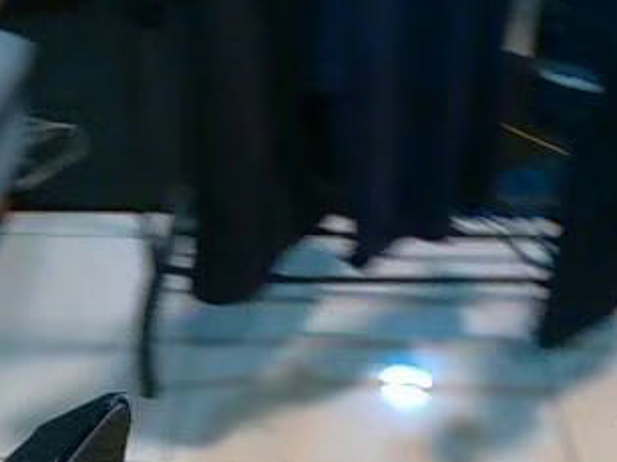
1. what is distance of the spot at pixel (x=240, y=444) to the camera
I need it in millimetres. A rough figure will do. Reply in plain English.
It's roughly 985 millimeters from the lens.
2. Give the depth of the spot at pixel (x=308, y=450) relative to the camera. I need it in millimetres. A rough figure will do. Reply in plain English.
The depth is 976 millimeters.
3. Camera-wise, the spot at pixel (x=485, y=386) or the spot at pixel (x=557, y=260), which is closer? Reply in plain English.
The spot at pixel (x=557, y=260) is closest.
4. Roughly how far is the spot at pixel (x=479, y=45) from the spot at pixel (x=308, y=450) in the actual scene (millimetres)? A rough figure will do. Reply in plain English.
About 507 millimeters apart.
5. How much distance separates the camera from the spot at pixel (x=569, y=145) (millimetres)? A rough figure will do. Reply in plain English.
I'd estimate 880 millimeters.
6. Is the spot at pixel (x=479, y=45) more remote from the camera than the spot at pixel (x=449, y=378)? (yes/no)
no
